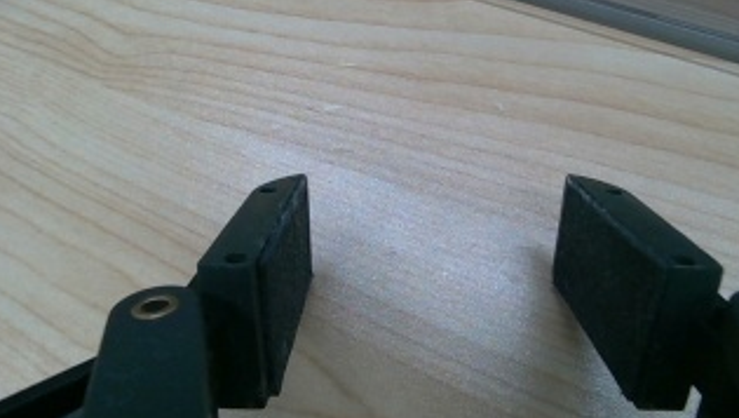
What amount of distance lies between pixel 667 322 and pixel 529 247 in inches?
1.77

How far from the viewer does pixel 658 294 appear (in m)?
0.06

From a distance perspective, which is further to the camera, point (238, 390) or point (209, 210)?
point (209, 210)

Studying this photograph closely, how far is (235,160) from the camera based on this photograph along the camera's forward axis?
12.5 centimetres

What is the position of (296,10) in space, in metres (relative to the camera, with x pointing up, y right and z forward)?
(0.058, -0.021, 0.150)

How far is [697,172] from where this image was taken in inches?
4.53

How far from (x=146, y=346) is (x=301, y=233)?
3.6 centimetres

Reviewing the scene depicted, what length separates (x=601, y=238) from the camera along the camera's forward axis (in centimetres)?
7.7

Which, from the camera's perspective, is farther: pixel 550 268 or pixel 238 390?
pixel 550 268

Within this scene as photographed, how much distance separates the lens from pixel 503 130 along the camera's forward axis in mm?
124

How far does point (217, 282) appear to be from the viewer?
6.3 cm

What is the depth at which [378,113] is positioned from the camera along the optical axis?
0.13 meters

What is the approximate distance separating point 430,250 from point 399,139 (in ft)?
0.10

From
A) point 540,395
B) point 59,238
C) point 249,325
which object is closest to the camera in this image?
point 249,325

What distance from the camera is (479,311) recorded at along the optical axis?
0.339 ft

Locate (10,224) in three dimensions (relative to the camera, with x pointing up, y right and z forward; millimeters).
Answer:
(-3, -82, 121)

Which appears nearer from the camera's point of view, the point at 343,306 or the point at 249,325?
the point at 249,325

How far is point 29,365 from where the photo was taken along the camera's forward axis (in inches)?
4.11

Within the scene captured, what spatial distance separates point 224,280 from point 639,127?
0.11m

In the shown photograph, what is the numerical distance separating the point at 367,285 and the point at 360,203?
2.0 centimetres

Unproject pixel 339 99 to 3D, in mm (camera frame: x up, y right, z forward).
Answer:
(28, -8, 132)

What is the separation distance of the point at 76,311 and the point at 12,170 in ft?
0.15

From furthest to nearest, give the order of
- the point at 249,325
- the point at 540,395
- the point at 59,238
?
the point at 59,238, the point at 540,395, the point at 249,325
